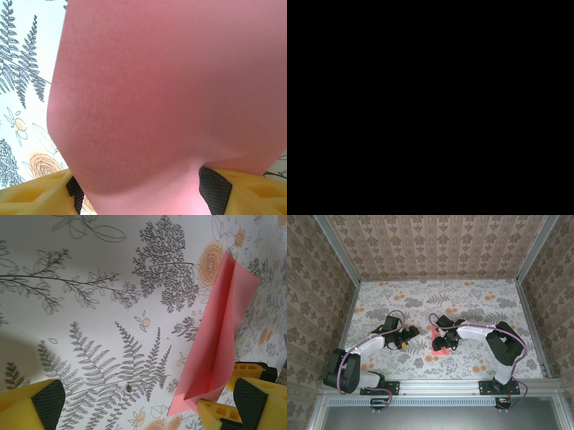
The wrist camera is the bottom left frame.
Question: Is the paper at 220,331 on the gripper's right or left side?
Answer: right

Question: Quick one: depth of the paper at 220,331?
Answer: around 22.1 cm

